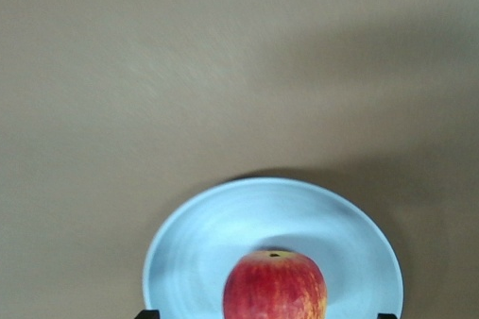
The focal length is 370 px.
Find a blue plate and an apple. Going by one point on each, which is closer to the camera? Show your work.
Blue plate: at (191, 248), depth ≈ 28.6 cm
Apple: at (274, 301), depth ≈ 21.6 cm
Compare the depths: 21.6 < 28.6
Closer: apple
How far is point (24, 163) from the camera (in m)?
0.280
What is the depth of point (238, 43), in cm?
24.4
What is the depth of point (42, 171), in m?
0.281
